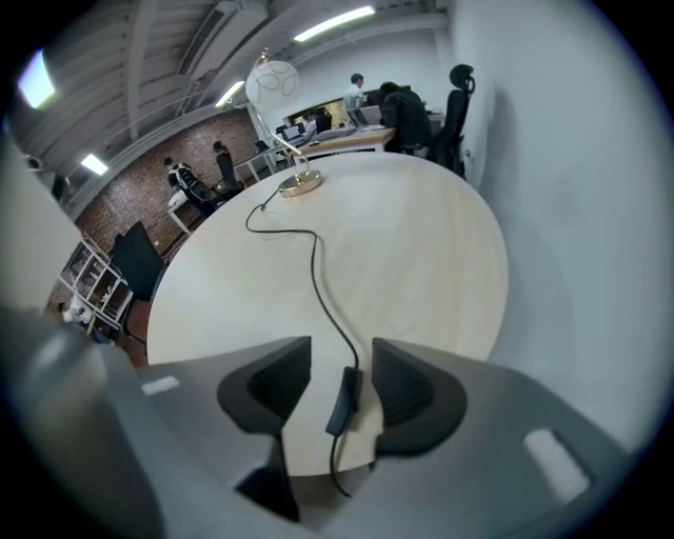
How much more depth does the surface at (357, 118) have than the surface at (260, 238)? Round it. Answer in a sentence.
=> The front-to-back separation from the surface at (260, 238) back to the surface at (357, 118) is 0.79 m.
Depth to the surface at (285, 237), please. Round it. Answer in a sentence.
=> In this image, the depth of the surface at (285, 237) is roughly 0.31 m.
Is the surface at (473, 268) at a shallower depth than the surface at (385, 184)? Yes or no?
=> yes
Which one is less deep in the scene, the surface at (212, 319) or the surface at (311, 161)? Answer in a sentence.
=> In the comparison between the surface at (212, 319) and the surface at (311, 161), the closer to the camera is the surface at (212, 319).
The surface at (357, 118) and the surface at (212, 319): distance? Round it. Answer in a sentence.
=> The vector from the surface at (357, 118) to the surface at (212, 319) has a length of 1.71 m.
